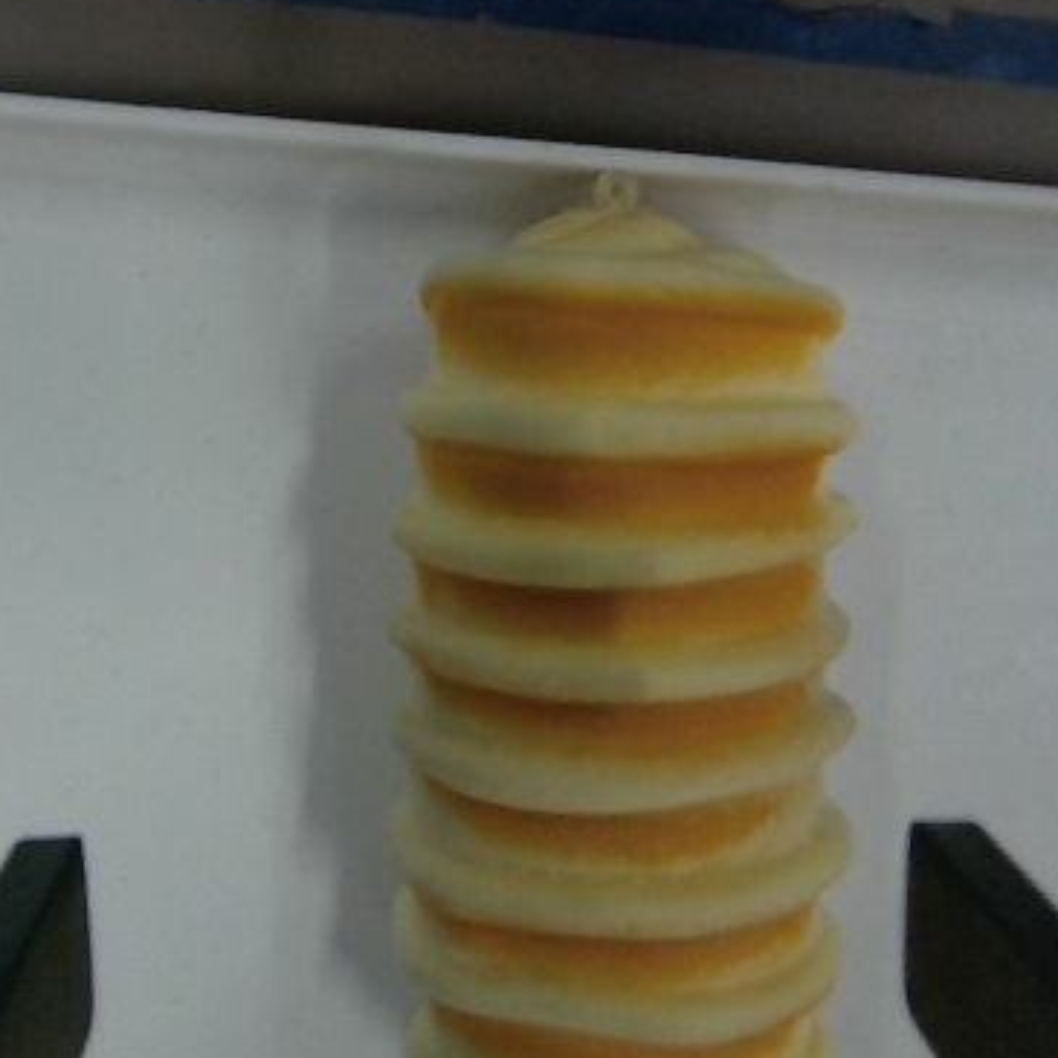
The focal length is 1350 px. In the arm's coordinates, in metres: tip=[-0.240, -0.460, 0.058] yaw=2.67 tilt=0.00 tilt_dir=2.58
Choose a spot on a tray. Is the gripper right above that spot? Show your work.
Tray: at (24, 453)
Where the gripper would land: (474, 776)
Gap right in the picture ≈ -0.069 m
Gap up in the picture ≈ 0.040 m
Picture right, in the arm's axes = (cos(yaw), sin(yaw)) = (cos(2.67), sin(2.67)) = (-0.891, 0.454)
Picture up, in the arm's axes = (-sin(yaw), cos(yaw)) = (-0.454, -0.891)
Move = gap right × picture right + gap up × picture up = -0.069 × (-0.891, 0.454) + 0.040 × (-0.454, -0.891) = (0.043, -0.067) m
New position = tip + move = (-0.240, -0.460) + (0.043, -0.067) = (-0.197, -0.527) m
Distance to move = √(0.043² + (-0.067)²) = 0.080 m
Lined up (within 0.02 m)? 0.080 ≥ 0.02, so no
